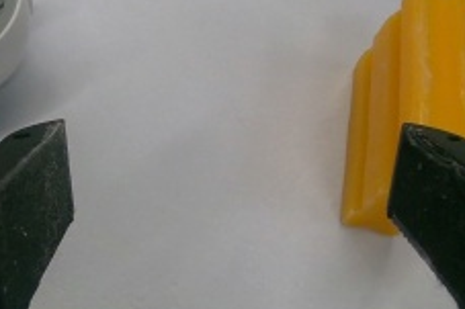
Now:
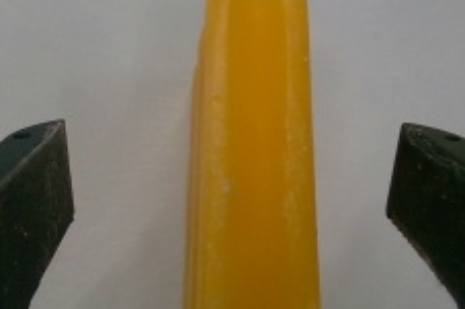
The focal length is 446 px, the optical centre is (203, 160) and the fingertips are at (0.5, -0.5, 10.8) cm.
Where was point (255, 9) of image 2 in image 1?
[440, 1]
